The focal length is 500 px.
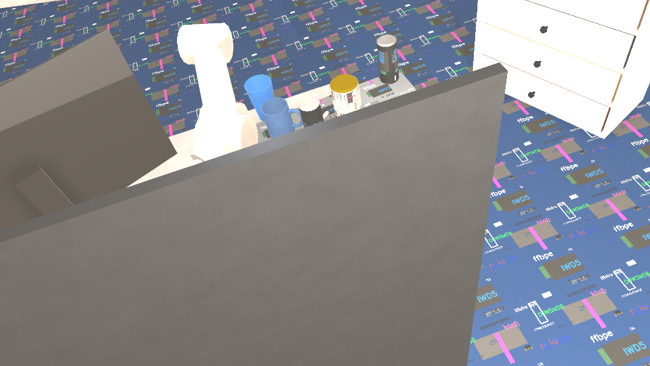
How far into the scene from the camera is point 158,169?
1354 mm

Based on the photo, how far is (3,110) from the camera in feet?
3.022

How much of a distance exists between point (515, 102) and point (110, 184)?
177.7cm

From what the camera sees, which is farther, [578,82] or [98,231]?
[578,82]

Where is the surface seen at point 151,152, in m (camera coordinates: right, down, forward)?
(-0.408, -0.073, 1.181)

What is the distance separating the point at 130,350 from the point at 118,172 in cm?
47.9

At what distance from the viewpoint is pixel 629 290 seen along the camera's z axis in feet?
5.309

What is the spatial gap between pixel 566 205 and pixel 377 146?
148.1cm

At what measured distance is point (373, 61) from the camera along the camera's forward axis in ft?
8.579

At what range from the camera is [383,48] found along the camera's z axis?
4.369 feet

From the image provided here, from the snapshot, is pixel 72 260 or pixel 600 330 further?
pixel 600 330

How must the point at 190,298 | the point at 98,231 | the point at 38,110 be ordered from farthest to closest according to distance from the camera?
the point at 38,110 → the point at 190,298 → the point at 98,231

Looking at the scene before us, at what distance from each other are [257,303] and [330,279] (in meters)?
0.126

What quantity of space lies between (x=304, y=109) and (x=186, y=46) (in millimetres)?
303

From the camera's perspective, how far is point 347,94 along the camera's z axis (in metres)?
1.276

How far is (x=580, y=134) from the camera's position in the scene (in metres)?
2.070

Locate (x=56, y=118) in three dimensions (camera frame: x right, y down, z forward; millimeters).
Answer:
(-531, -127, 993)

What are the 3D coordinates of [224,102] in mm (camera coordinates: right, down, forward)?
(-199, -160, 993)

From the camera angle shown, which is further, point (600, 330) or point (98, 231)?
point (600, 330)

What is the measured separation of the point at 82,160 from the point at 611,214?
1.726m

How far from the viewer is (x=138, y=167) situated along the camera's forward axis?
117.8cm

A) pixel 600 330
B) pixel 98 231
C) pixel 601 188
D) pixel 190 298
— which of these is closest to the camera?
pixel 98 231

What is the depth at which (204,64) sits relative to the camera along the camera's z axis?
41.52 inches
